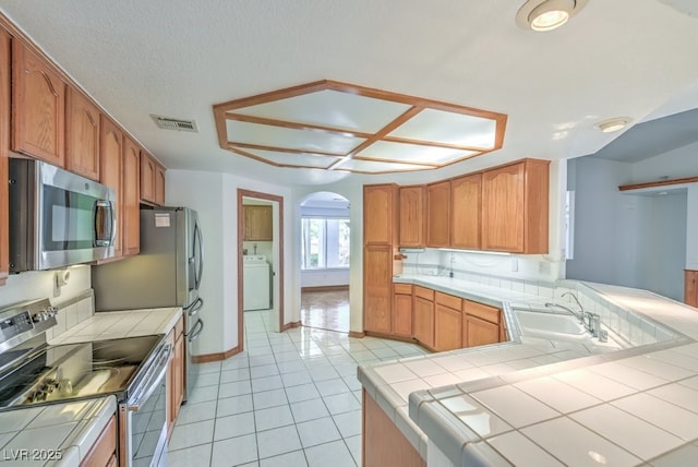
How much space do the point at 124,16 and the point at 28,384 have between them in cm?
153

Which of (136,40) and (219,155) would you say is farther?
(219,155)

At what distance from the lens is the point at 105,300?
7.80ft

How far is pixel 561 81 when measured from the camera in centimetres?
144

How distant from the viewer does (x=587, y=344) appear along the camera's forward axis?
1.77m

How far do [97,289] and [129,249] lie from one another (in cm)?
49

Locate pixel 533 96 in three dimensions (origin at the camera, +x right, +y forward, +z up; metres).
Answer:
(0.99, 1.60, 0.73)

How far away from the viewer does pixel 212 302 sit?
3.46 metres

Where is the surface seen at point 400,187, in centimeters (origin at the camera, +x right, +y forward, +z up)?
(73, 423, 65)

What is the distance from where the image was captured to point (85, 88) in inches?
60.4

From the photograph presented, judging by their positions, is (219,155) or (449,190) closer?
(219,155)

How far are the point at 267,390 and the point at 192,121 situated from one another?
2.40 meters

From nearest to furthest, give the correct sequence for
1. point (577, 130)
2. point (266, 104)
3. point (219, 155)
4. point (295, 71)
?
point (295, 71) < point (266, 104) < point (577, 130) < point (219, 155)

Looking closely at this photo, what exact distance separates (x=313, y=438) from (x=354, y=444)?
1.00ft

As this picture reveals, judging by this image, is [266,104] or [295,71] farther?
[266,104]

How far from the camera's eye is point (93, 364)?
4.89 feet

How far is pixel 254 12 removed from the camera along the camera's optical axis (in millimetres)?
992

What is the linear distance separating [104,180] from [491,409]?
226cm

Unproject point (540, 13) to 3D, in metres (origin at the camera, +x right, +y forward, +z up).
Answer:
(0.61, 0.95, 0.70)

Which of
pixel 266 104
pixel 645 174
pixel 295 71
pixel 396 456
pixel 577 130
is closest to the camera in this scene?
pixel 396 456

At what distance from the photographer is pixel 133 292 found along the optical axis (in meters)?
2.45

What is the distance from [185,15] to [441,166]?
278 centimetres

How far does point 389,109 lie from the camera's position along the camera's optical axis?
5.91 ft
